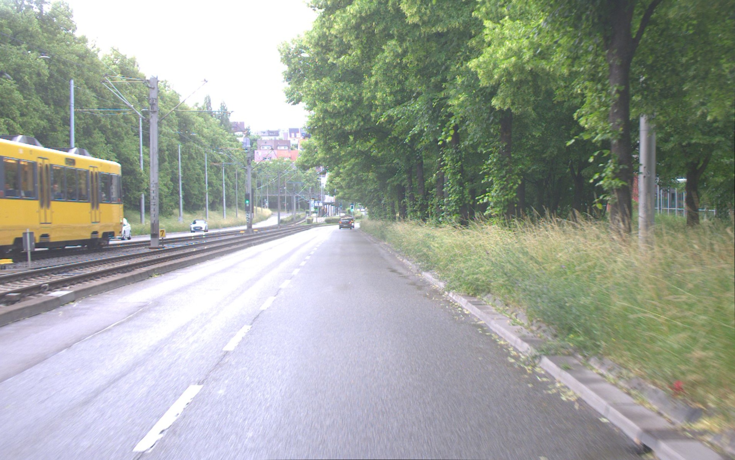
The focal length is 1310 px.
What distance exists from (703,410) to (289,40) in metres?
41.0

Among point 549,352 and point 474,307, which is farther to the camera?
point 474,307

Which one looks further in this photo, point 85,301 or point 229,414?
point 85,301

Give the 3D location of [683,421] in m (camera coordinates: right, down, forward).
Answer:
(2.15, 1.31, 8.84)

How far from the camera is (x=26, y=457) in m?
8.11

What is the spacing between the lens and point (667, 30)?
20.0 metres

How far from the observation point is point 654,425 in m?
8.81

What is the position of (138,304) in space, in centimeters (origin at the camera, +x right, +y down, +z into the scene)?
(-352, 122, 2035)

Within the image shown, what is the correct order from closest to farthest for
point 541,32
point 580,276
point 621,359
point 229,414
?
point 229,414, point 621,359, point 580,276, point 541,32

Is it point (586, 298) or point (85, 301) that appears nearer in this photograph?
point (586, 298)

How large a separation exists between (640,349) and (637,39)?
23.0 feet

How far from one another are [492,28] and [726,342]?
16.8 metres

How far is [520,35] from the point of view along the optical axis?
2320 centimetres

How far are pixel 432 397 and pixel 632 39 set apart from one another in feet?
25.4

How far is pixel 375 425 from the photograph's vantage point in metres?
9.28

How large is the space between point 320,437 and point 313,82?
41054 millimetres

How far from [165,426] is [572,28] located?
1041 centimetres

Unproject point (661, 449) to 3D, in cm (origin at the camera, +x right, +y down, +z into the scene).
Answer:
(186, 140, 823)

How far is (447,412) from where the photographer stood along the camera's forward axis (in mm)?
10007

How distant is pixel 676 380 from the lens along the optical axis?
927 cm

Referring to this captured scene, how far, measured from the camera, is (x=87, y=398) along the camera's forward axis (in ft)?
34.2

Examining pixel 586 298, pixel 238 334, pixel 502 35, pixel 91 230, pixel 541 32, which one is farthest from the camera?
pixel 91 230

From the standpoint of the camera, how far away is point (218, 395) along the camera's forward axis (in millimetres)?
10676
